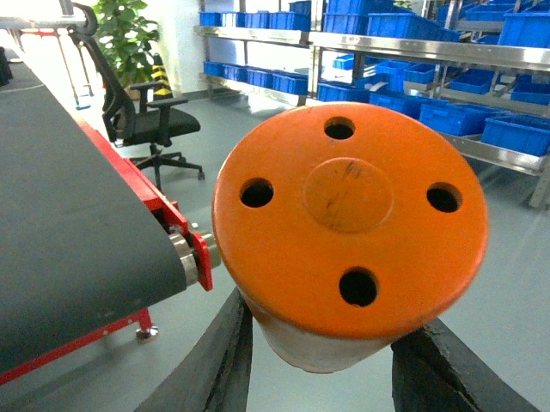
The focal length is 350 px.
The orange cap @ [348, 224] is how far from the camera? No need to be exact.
around 6 centimeters

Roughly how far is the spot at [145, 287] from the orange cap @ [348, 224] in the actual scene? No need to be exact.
around 45 centimeters

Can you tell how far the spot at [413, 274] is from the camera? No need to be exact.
around 6 centimeters

